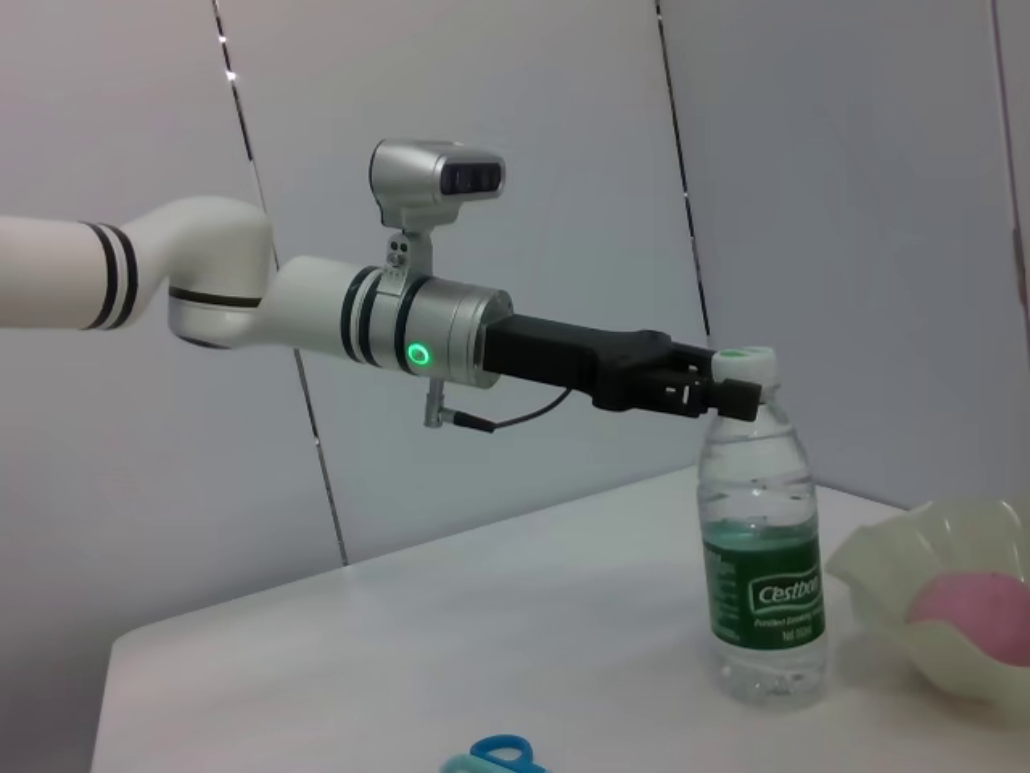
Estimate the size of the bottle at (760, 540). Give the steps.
Actual size ≈ 18.4 cm
Edges: (740, 350), (778, 703)
Size in the image = √((778 − 740)² + (703 − 350)²) = 355 px
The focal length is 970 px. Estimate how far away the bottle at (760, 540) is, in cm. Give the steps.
Distance from the camera = focal length × actual size / size in the image = 970 × 18.4 / 355 = 50.3 cm
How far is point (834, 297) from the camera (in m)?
0.794
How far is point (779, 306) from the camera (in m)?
0.872
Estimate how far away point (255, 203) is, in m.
0.856
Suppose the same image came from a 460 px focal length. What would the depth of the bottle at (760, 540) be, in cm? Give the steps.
Distance from the camera = focal length × actual size / size in the image = 460 × 18.4 / 355 = 23.8 cm
